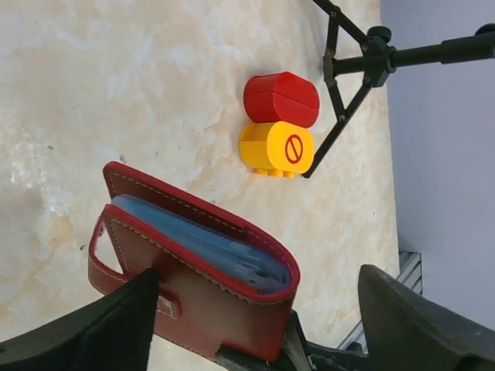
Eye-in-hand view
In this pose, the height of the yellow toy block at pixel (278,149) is 0.032 metres.
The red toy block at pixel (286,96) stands 0.033 metres high.
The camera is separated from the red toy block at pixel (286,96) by 0.320 metres.
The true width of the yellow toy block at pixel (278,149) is 0.044 metres.
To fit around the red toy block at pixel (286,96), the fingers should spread 0.037 metres.
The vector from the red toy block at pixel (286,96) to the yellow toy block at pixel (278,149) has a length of 0.042 metres.
